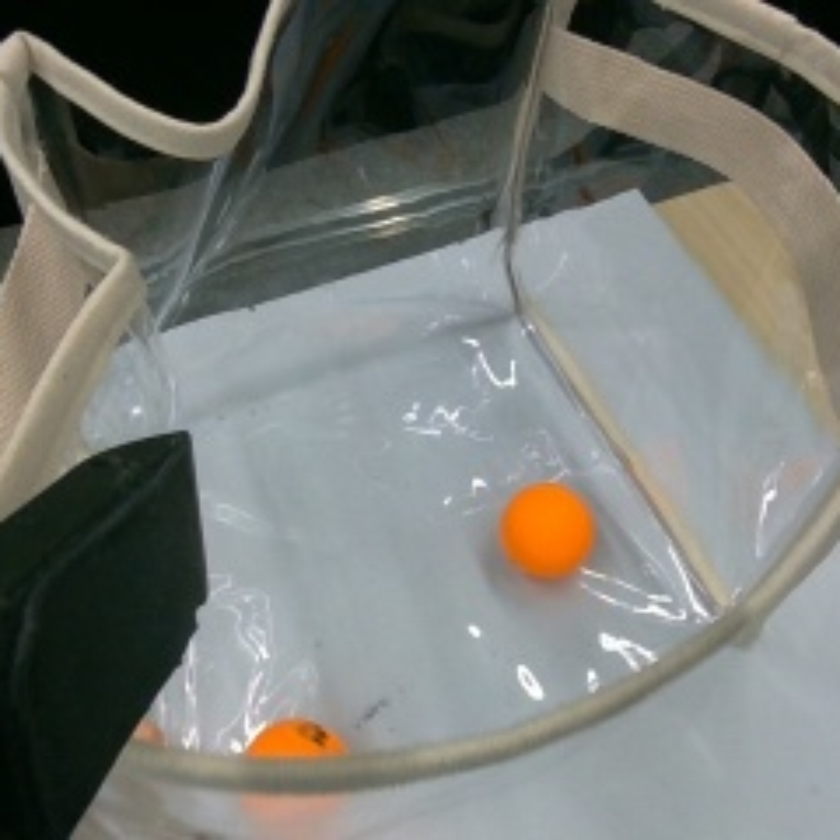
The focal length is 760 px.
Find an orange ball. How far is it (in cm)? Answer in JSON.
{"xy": [547, 516], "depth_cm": 32.7}
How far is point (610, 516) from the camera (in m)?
0.36
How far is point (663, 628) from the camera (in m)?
0.33
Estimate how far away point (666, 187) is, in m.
0.48
